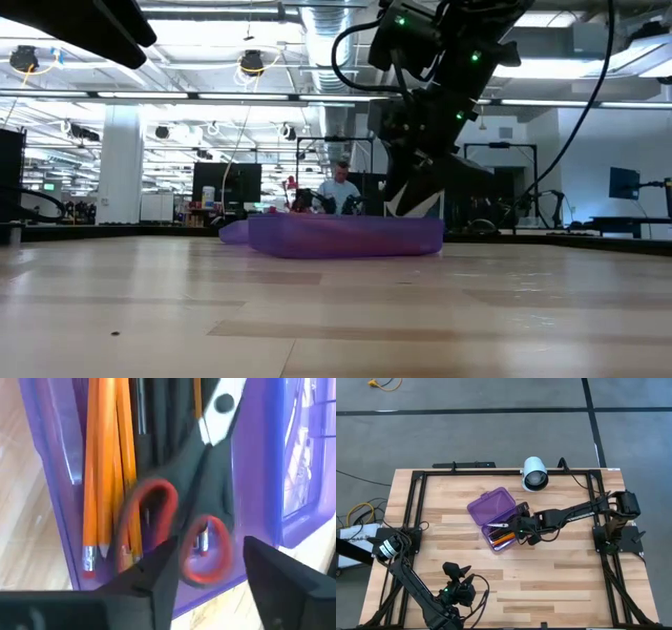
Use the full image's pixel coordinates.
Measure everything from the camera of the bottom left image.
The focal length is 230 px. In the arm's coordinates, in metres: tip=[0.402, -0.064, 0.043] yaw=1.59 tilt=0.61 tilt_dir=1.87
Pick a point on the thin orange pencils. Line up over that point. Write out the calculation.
Thin orange pencils: at (102, 469)
Going straight down, the gripper lands at: (173, 525)
Offset right in the image ≈ -0.039 m
Offset up in the image ≈ 0.035 m
Image right, in the arm's axes = (cos(yaw), sin(yaw)) = (cos(1.59), sin(1.59)) = (-0.019, 1.000)
Image up, in the arm's axes = (-sin(yaw), cos(yaw)) = (-1.000, -0.019)
Move = offset right * image right + offset up * image up = -0.039 * (-0.019, 1.000) + 0.035 * (-1.000, -0.019) = (-0.034, -0.040) m
Target = tip + move = (0.402, -0.064) + (-0.034, -0.040) = (0.368, -0.104) m
Distance to move = sqrt((-0.034)^2 + (-0.040)^2) = 0.052 m
Lined up already (within 0.02 m)? 0.052 >= 0.02, so no
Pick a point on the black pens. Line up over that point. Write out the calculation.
Black pens: at (158, 413)
Going straight down, the gripper lands at: (173, 525)
Offset right in the image ≈ -0.006 m
Offset up in the image ≈ 0.065 m
Image right, in the arm's axes = (cos(yaw), sin(yaw)) = (cos(1.59), sin(1.59)) = (-0.019, 1.000)
Image up, in the arm's axes = (-sin(yaw), cos(yaw)) = (-1.000, -0.019)
Move = offset right * image right + offset up * image up = -0.006 * (-0.019, 1.000) + 0.065 * (-1.000, -0.019) = (-0.065, -0.007) m
Target = tip + move = (0.402, -0.064) + (-0.065, -0.007) = (0.337, -0.071) m
Distance to move = sqrt((-0.065)^2 + (-0.007)^2) = 0.065 m
Lined up already (within 0.02 m)? 0.065 >= 0.02, so no
